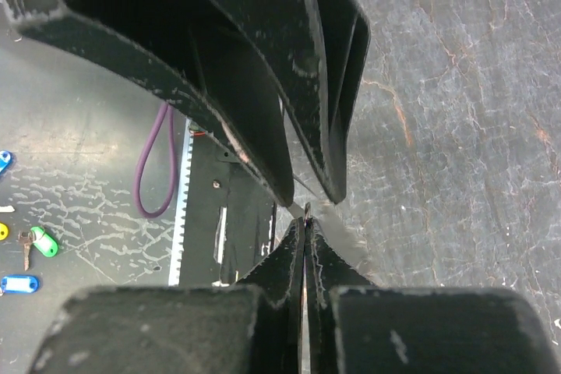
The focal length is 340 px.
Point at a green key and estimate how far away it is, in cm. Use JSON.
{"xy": [45, 245], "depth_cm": 43.6}
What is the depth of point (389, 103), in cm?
44.0
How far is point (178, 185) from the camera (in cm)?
44.0
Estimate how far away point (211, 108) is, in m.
0.117
